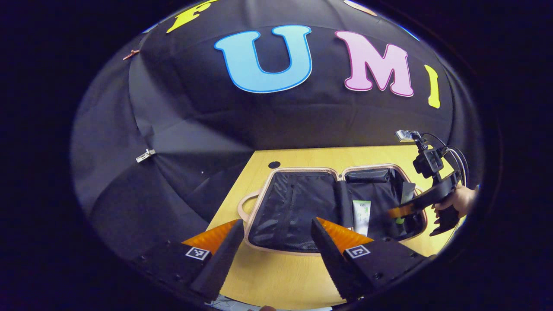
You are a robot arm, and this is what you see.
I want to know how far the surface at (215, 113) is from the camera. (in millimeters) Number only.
524

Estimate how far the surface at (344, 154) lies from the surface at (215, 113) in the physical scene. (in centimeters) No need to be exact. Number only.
62

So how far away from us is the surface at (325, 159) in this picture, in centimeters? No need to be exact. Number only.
59

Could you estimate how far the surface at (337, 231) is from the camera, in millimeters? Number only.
104

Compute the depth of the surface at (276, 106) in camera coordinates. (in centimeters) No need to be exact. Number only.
49

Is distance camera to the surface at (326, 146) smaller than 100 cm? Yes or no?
Yes.

